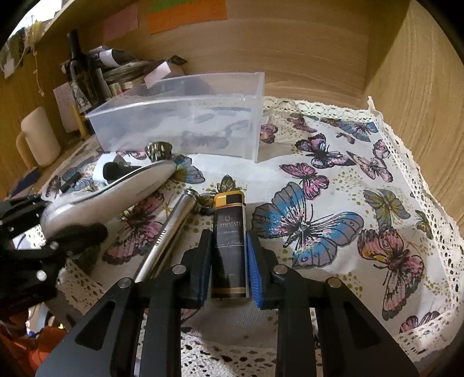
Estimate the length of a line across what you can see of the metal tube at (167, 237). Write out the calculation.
Real size ≈ 1.4 cm
Opposite edges: (159, 232), (175, 242)
Size in the image = sqrt((175 - 159)^2 + (242 - 232)^2) = 19 px
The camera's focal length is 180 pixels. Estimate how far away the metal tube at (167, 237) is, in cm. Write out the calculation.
Depth = focal length * real size / size in the image = 180 * 1.4 / 19 = 13.3 cm
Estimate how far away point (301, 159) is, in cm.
19.7
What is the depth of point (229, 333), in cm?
8.1
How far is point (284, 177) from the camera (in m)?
0.177
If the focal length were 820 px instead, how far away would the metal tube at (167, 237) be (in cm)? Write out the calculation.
Depth = focal length * real size / size in the image = 820 * 1.4 / 19 = 60.4 cm
